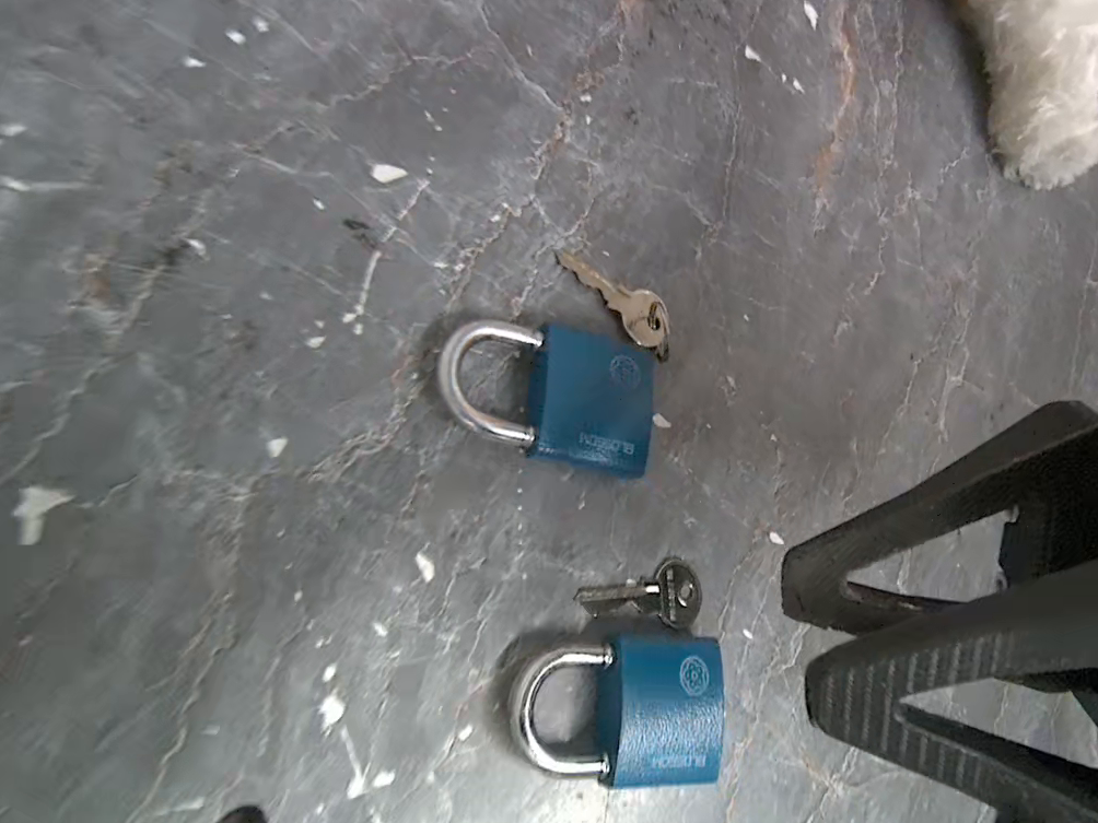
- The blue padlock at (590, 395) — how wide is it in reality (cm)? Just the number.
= 3.6
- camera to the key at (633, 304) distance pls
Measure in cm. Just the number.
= 23.7
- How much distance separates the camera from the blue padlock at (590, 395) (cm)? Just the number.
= 20.8
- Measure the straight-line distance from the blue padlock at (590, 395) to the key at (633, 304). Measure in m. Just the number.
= 0.043
